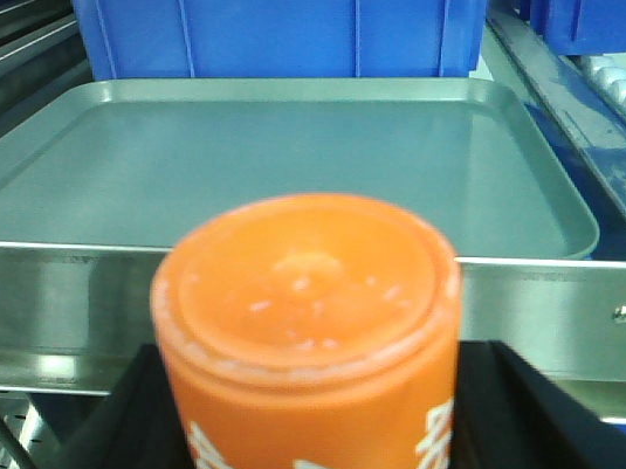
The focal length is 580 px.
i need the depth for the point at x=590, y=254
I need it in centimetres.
Approx. 26.4 cm
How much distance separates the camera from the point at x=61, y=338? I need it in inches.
Approx. 11.5 in
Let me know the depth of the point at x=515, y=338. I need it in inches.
Approx. 10.3 in
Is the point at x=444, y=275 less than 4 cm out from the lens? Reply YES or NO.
NO
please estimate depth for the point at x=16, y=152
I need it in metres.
Approx. 0.389 m
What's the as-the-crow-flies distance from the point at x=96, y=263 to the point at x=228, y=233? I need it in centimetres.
Approx. 19.4 cm
